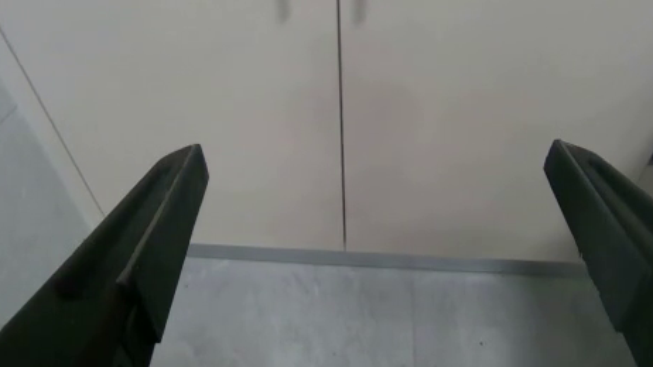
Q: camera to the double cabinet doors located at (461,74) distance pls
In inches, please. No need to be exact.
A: 21 inches
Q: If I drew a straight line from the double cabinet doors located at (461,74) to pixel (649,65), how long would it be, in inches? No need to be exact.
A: 8 inches
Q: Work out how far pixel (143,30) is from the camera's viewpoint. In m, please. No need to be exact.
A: 0.53 meters
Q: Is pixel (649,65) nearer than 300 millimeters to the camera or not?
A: No
